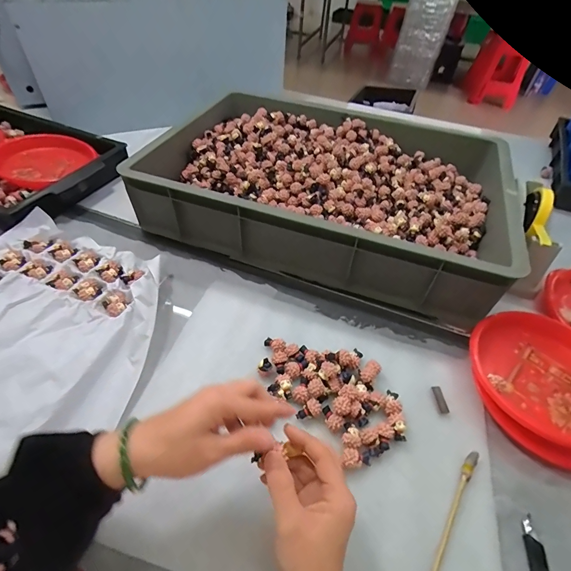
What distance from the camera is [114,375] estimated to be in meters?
0.423

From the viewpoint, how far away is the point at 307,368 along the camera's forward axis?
43.9 cm

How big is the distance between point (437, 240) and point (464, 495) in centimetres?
37.0

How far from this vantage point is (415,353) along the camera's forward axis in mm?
483

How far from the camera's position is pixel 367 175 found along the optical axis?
2.155 feet

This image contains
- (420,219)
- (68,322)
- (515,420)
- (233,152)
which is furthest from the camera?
(233,152)

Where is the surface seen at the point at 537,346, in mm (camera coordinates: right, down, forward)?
(344, 83, 472)

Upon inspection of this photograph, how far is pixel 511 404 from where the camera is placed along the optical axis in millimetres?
412

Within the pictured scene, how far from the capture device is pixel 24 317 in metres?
0.453

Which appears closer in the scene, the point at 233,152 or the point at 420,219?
the point at 420,219

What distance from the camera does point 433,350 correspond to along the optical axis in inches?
19.18

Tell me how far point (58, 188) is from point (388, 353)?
2.101 ft

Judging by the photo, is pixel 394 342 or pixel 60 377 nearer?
pixel 60 377

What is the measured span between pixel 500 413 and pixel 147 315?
46.4 cm

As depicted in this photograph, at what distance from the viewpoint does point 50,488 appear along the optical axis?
268 millimetres

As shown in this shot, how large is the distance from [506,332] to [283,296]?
32.6cm

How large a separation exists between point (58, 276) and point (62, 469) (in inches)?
12.79

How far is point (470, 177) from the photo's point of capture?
0.731 m

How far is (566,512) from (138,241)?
68.8 cm

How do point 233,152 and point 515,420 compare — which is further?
point 233,152

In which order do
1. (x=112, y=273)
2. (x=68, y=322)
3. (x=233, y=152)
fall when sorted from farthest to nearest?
(x=233, y=152) → (x=112, y=273) → (x=68, y=322)

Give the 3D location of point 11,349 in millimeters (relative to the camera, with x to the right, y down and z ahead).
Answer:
(-336, 78, 422)

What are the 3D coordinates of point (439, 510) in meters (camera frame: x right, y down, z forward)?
(0.155, 0.226, 0.346)
